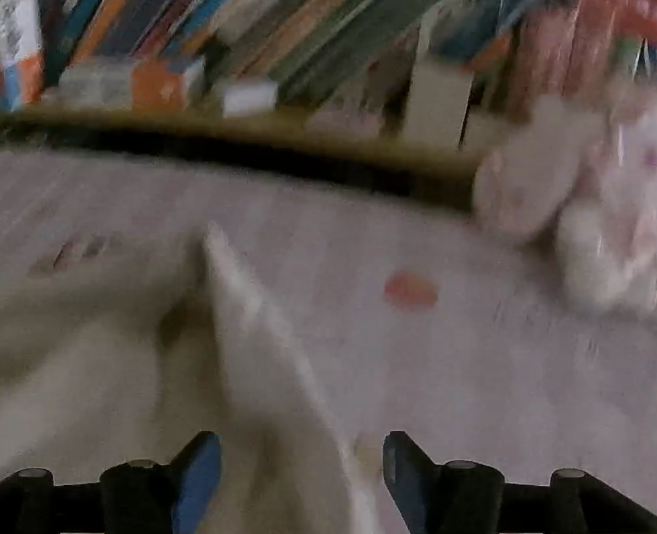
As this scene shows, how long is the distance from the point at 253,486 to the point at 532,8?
428 mm

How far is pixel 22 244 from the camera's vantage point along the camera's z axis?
0.340m

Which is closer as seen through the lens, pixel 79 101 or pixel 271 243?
pixel 271 243

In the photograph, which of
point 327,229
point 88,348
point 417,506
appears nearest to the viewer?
point 417,506

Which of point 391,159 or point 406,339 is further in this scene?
point 391,159

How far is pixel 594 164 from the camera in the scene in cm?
31.6

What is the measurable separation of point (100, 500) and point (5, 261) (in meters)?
0.323

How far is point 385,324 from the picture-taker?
31.1 cm

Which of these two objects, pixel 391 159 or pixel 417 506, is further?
pixel 391 159

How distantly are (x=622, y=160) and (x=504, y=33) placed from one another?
0.535ft

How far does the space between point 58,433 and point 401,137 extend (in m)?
0.359

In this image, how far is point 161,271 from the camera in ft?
0.734

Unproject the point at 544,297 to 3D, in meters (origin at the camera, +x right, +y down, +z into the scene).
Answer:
(0.161, 0.019, 0.348)

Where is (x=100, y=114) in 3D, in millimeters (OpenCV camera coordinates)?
(-225, -159, 451)

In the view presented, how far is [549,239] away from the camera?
1.227 feet

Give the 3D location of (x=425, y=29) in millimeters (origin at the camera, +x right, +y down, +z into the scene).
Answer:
(89, -217, 415)

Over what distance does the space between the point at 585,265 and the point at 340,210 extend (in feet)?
0.644

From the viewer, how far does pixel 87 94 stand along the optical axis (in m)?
0.451

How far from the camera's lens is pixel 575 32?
37.3 cm

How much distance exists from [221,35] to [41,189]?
0.758 feet

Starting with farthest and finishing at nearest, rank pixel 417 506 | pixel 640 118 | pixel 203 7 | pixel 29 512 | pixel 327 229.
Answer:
pixel 203 7
pixel 327 229
pixel 640 118
pixel 417 506
pixel 29 512

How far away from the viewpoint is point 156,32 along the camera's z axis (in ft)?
1.499

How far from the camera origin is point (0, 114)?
46.8 centimetres
